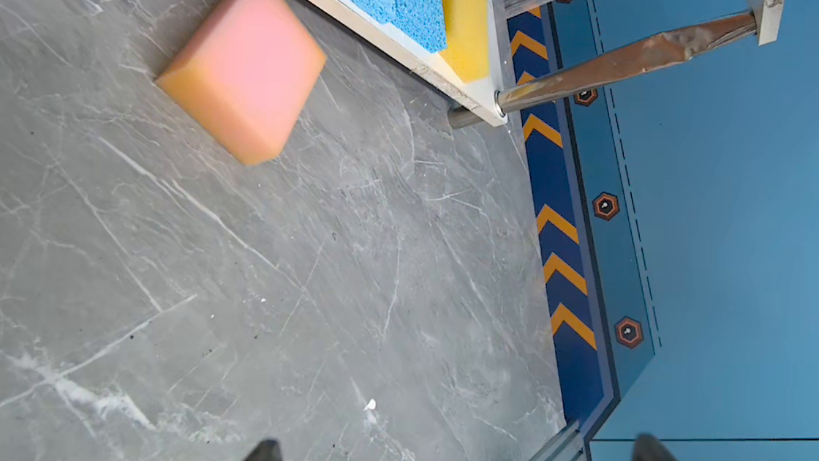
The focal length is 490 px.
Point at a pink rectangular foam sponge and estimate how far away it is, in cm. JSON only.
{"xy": [247, 66], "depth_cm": 30.0}
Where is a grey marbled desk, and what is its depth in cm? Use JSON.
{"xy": [77, 325], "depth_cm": 22.3}
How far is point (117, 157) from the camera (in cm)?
25.2
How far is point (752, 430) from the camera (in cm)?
70.5
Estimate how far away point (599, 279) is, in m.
0.83
